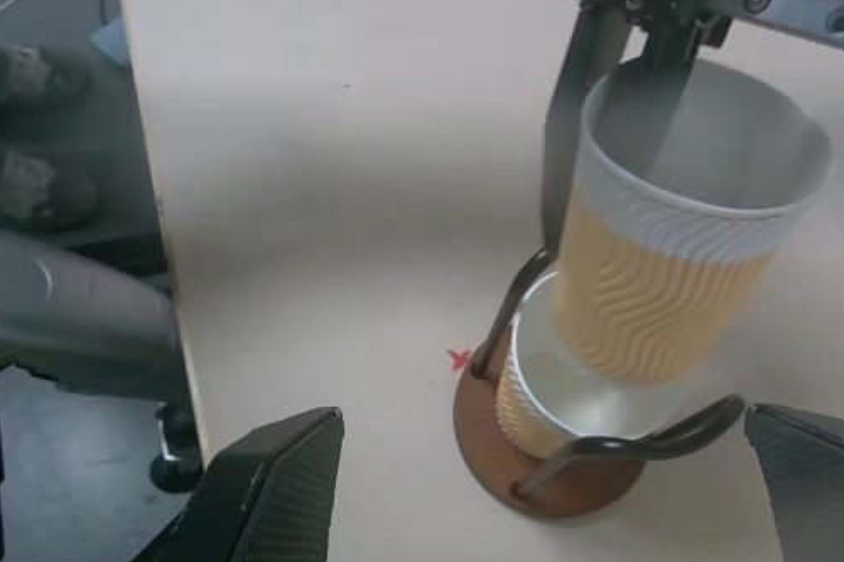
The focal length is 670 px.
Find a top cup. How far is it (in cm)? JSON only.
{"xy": [665, 252], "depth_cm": 17.9}
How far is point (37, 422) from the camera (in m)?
1.024
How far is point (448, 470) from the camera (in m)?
0.335
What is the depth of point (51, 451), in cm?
101.7
